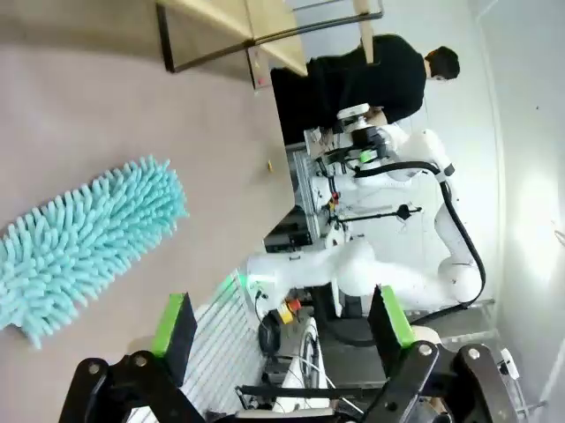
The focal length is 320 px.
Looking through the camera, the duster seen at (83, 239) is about 29 centimetres away.
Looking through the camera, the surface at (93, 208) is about 31 centimetres away.
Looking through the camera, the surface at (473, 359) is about 8 centimetres away.
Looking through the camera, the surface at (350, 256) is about 90 centimetres away.
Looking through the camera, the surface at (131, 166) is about 37 centimetres away.
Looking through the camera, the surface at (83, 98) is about 30 centimetres away.
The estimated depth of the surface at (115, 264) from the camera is 33 centimetres.
